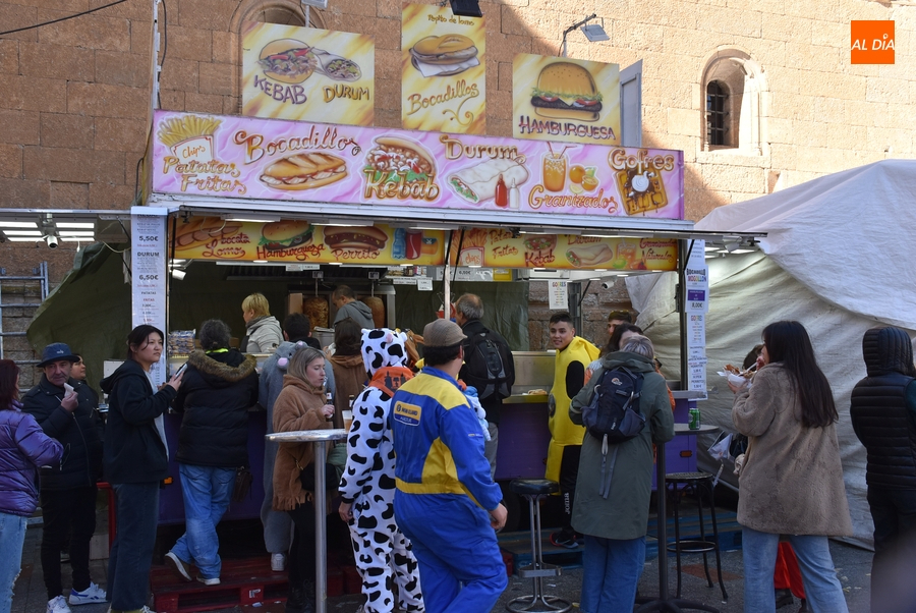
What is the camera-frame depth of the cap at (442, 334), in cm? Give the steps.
Edges: (423, 339), (466, 336)
Real span across the line of sight ≈ 21.3 cm
Apparent span = √((466 − 423)² + (339 − 336)²) = 43 px
Focal length ≈ 920 px
Depth = focal length × real span / apparent span = 920 × 21.3 / 43 = 455.7 cm
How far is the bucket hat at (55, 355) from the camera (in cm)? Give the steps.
Edges: (36, 365), (78, 359)
Real span across the line of sight ≈ 25.9 cm
Apparent span = √((78 − 36)² + (365 − 359)²) = 42 px
Depth = focal length × real span / apparent span = 920 × 25.9 / 42 = 567.3 cm
